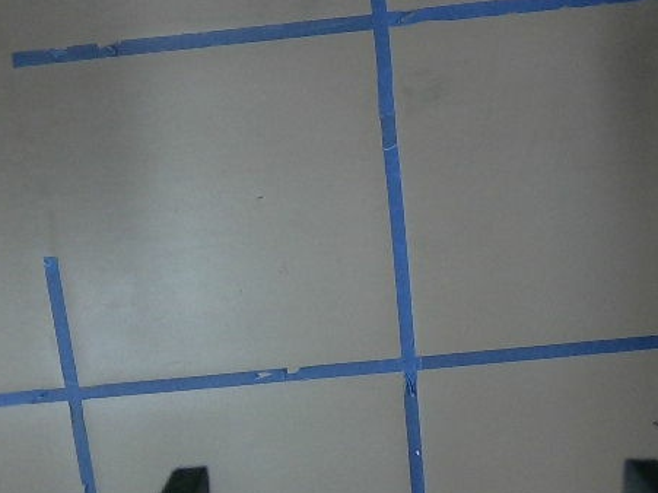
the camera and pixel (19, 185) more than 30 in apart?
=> No
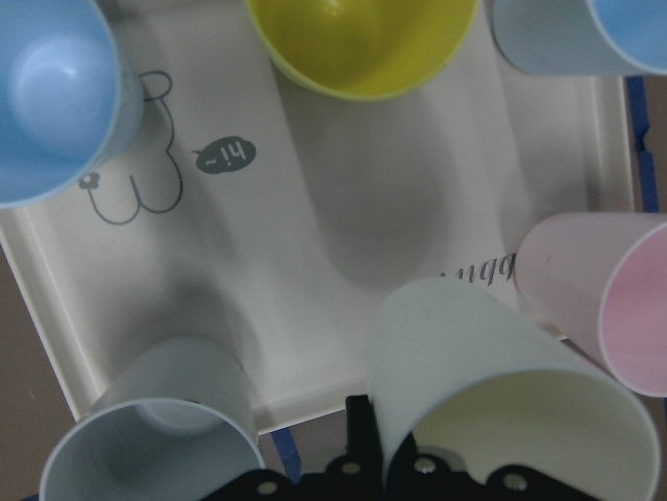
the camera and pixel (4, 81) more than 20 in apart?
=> No
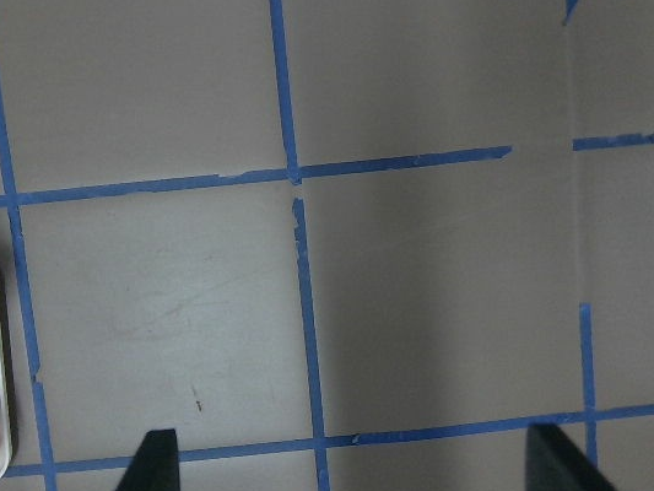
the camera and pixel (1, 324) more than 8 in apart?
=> Yes
